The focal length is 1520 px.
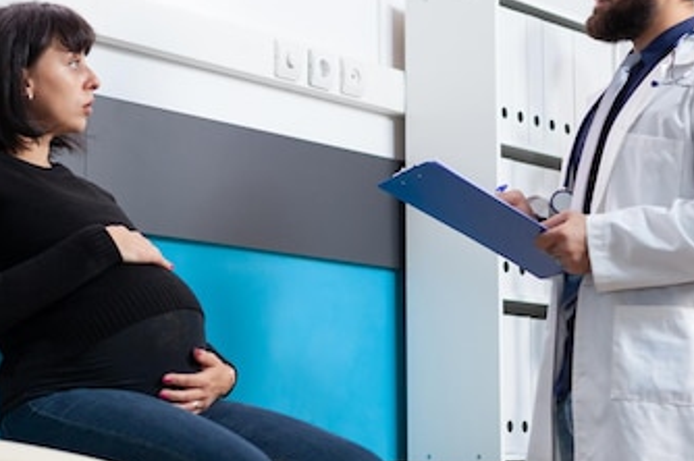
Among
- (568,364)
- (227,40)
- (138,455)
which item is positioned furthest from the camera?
(227,40)

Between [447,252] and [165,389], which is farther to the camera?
[447,252]

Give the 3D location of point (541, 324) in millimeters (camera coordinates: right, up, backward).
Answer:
(419, -203, -3325)

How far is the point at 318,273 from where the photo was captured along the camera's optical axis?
3124 millimetres

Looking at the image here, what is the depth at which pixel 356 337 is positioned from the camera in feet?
10.5

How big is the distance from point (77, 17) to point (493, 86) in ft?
3.53

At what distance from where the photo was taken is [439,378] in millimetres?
3264

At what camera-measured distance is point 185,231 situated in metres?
2.78

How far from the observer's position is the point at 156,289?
231cm

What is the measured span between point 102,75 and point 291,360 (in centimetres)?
74

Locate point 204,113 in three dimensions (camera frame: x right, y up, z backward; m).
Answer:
(-0.27, 0.22, -2.88)

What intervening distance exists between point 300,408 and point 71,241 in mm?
968

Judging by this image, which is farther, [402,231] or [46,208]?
[402,231]

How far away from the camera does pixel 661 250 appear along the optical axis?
7.40 feet

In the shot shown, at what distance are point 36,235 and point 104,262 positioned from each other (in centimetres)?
13

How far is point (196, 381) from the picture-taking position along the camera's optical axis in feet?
7.54

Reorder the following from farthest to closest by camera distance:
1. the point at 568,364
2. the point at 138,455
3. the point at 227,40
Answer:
the point at 227,40, the point at 568,364, the point at 138,455

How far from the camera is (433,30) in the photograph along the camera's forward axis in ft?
10.9

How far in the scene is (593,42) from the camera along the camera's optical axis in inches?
140

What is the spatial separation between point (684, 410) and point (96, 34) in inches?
45.6

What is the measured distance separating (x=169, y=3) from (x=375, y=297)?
2.65 feet

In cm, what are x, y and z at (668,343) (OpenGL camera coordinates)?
(47, -17, -227)
